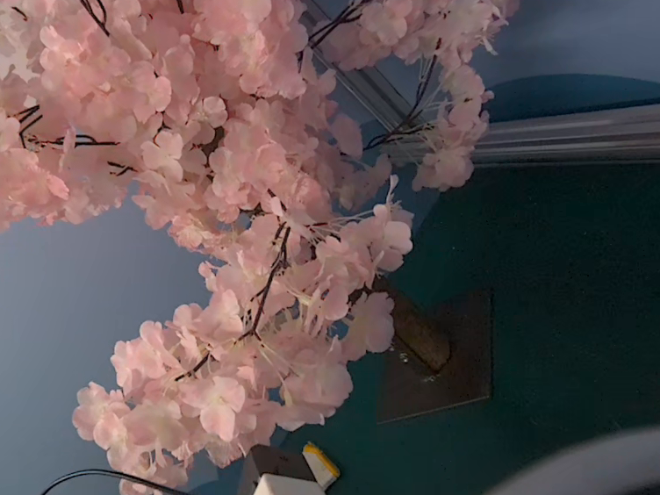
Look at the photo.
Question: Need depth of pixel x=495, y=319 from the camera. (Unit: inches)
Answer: approximately 28.0 inches

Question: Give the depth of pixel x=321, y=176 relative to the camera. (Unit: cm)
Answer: approximately 56.1 centimetres

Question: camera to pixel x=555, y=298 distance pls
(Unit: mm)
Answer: approximately 678 millimetres

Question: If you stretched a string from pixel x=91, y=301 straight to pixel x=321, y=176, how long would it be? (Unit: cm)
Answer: approximately 38.1 centimetres

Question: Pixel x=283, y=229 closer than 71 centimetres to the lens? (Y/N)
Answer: Y

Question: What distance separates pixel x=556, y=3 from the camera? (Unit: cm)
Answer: approximately 62.5 centimetres

